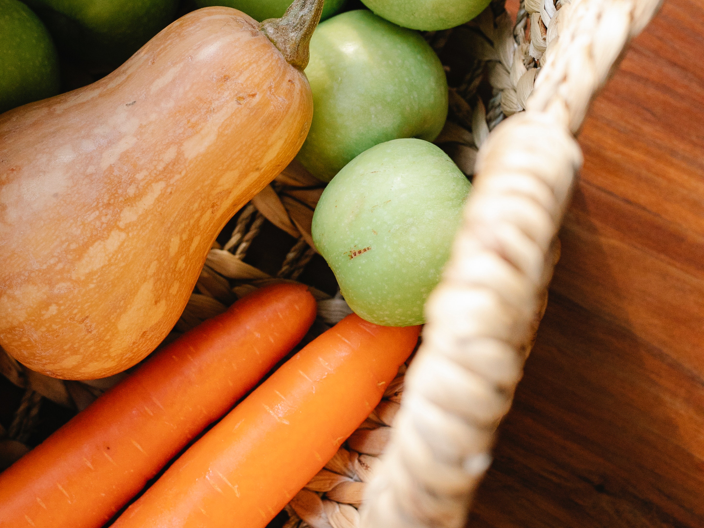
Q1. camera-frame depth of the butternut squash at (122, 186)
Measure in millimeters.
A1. It's about 381 millimeters away.

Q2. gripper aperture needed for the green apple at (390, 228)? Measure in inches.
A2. Just about 3.0 inches.

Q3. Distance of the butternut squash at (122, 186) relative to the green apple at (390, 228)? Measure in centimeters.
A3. The distance is about 10.8 centimeters.

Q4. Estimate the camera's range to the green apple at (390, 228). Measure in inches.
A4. That's 15.3 inches.

